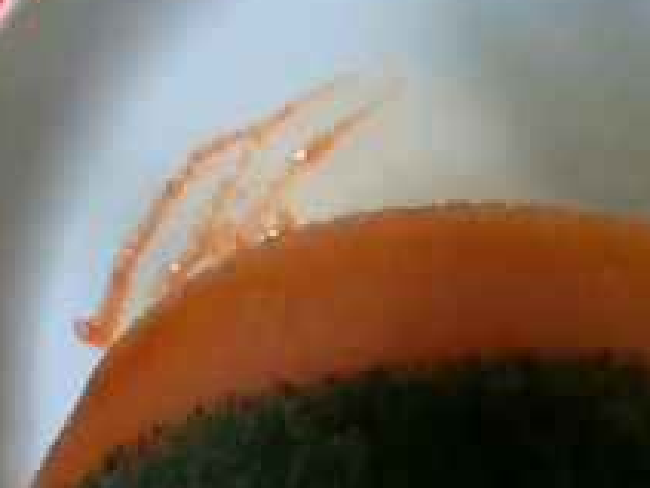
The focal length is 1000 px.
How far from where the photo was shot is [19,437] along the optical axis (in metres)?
0.141

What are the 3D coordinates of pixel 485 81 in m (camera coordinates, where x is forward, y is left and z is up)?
(0.134, -0.022, 0.022)

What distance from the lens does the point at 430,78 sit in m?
0.134

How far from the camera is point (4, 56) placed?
0.392 feet

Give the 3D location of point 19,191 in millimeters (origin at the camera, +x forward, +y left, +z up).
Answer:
(130, 37, 6)

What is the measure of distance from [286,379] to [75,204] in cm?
7.1

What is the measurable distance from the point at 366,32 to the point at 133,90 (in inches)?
1.20

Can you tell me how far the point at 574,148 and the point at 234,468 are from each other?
3.37 inches

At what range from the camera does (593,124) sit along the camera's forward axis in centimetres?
13.7

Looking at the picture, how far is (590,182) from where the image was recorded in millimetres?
138

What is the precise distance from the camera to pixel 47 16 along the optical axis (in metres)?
0.120

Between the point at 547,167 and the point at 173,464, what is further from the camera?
the point at 547,167

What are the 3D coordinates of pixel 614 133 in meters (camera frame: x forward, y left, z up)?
(0.137, -0.041, 0.015)

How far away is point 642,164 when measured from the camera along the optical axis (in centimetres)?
13.8

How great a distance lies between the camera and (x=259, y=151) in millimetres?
134

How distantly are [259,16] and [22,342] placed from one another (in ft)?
0.175

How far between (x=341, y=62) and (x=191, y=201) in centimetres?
2.7

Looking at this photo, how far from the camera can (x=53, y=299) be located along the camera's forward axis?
0.137m

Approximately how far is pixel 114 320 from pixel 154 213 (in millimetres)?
16

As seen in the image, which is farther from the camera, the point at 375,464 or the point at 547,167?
the point at 547,167
